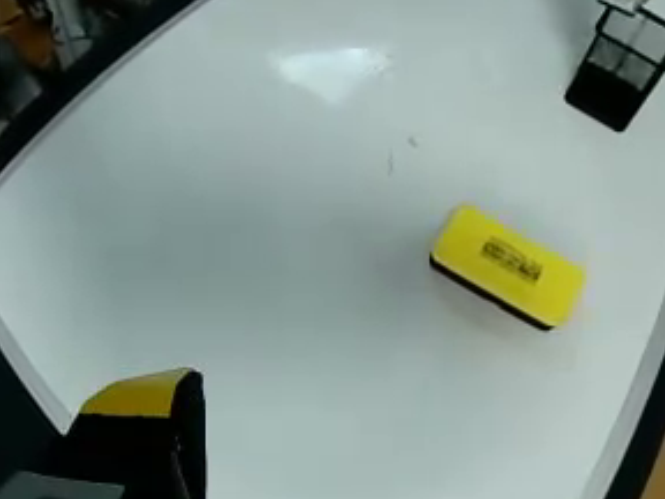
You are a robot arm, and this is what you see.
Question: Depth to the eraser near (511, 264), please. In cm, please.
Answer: Its depth is about 33.1 cm.

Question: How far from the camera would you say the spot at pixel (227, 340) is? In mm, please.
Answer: 349 mm.

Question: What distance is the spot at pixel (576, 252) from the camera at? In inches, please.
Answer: Depth: 14.1 in.

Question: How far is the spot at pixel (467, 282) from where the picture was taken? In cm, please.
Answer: Somewhere near 33.7 cm.

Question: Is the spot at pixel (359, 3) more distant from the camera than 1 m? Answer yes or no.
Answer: no

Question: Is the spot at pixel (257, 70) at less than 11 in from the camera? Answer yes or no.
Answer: no

